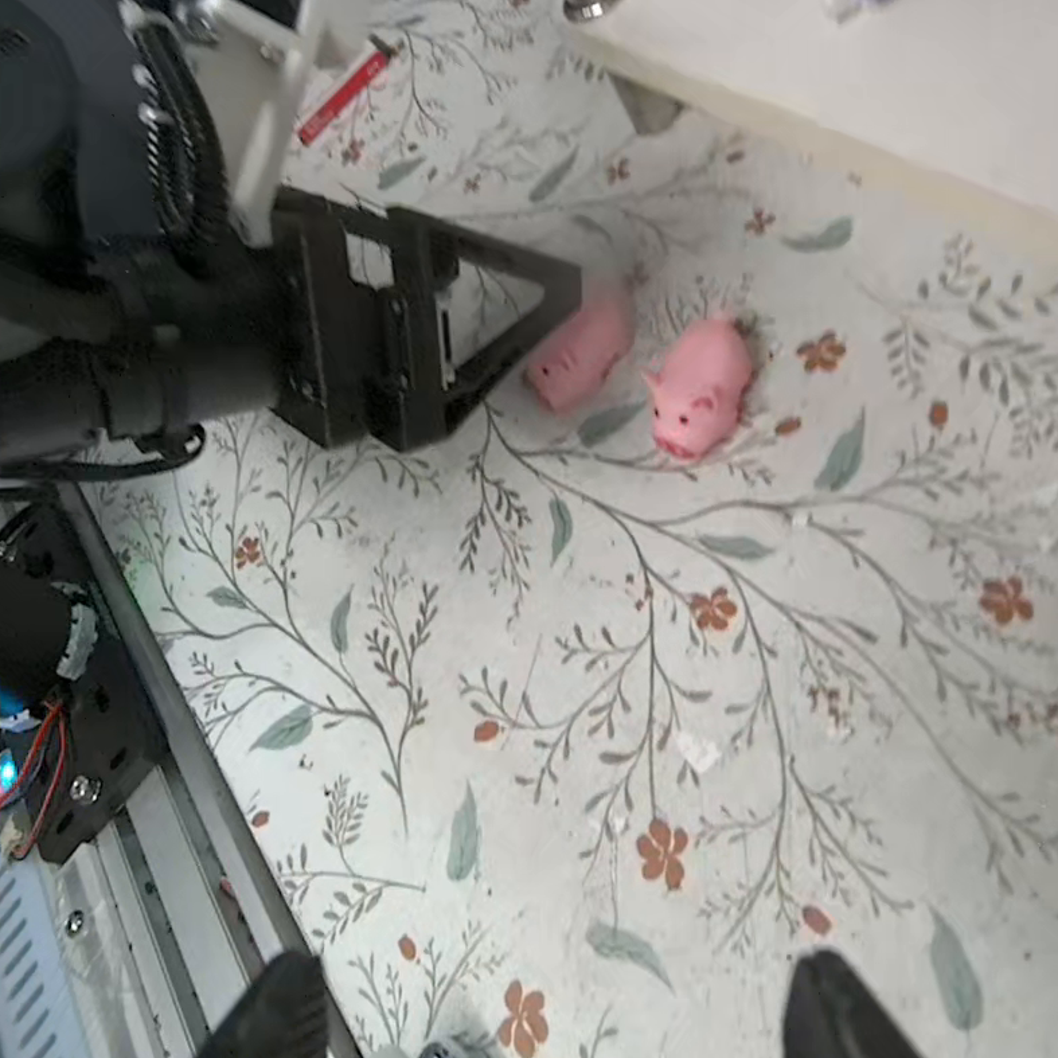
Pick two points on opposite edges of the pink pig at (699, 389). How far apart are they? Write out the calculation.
Real span ≈ 4.4 cm
Edge pixels: (654, 434), (746, 343)
Apparent span = √((746 − 654)² + (434 − 343)²) = 129 px
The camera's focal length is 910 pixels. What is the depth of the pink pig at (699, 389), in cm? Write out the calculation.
Depth = focal length × real span ÷ apparent span = 910 × 4.4 ÷ 129 = 31.0 cm
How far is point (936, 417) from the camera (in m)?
0.293
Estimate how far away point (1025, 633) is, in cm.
25.4
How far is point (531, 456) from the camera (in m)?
0.369
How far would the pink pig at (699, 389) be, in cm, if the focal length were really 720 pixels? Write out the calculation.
Depth = focal length × real span ÷ apparent span = 720 × 4.4 ÷ 129 = 24.6 cm
